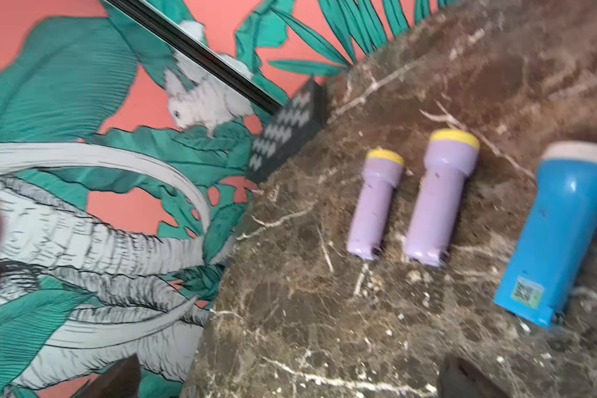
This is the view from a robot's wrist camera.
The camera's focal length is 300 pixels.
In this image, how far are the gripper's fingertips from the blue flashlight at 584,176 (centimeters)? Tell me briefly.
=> From the end effector fingertips to the blue flashlight at 584,176 it is 22.6 centimeters.
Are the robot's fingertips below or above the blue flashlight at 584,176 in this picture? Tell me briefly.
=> In the picture, the robot's fingertips are below the blue flashlight at 584,176.
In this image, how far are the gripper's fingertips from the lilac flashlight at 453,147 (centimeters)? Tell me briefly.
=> From the end effector fingertips to the lilac flashlight at 453,147 it is 26.5 centimeters.
